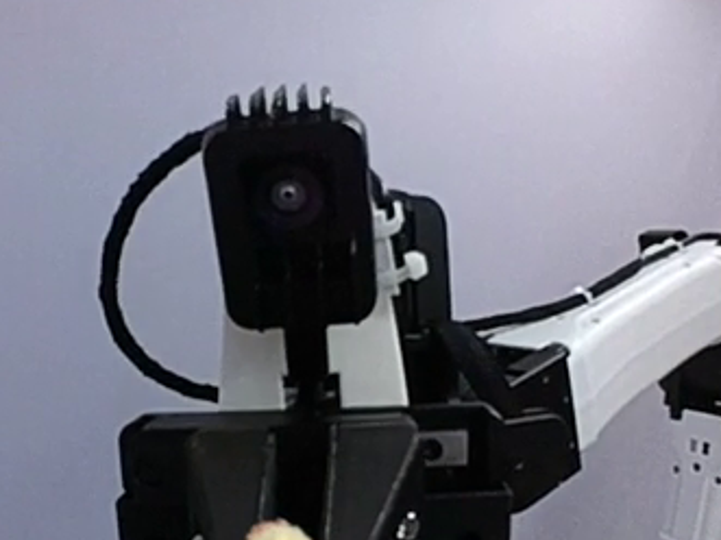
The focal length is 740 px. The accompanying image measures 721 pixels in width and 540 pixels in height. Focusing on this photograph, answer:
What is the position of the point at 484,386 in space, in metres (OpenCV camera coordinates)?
(0.048, 0.043, 0.278)

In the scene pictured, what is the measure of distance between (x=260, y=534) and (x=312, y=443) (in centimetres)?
6.9

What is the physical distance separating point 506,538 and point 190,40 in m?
0.59

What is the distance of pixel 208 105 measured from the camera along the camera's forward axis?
665mm

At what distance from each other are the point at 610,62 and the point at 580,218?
0.15m

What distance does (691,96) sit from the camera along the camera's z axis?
0.66m

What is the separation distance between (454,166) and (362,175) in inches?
20.33

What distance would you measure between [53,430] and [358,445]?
0.62 m

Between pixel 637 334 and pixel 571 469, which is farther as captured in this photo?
pixel 637 334

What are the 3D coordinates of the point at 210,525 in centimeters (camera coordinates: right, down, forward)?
(-2.9, 5.0, 13.8)

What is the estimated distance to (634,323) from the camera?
357 millimetres

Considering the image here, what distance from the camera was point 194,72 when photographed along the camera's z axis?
66.3 cm

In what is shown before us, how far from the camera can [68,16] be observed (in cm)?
66.1

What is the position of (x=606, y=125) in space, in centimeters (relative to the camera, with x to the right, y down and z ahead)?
(22.9, -13.5, 65.9)

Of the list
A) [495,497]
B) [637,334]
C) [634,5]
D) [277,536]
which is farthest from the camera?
[634,5]

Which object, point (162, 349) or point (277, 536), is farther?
point (162, 349)

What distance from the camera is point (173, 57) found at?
66.2 centimetres

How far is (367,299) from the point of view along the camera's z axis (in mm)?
169

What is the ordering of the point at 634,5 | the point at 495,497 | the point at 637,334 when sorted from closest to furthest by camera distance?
the point at 495,497 < the point at 637,334 < the point at 634,5

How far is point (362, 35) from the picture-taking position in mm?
658

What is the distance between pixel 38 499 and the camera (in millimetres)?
691

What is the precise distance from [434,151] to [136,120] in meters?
0.28

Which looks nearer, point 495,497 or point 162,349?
point 495,497
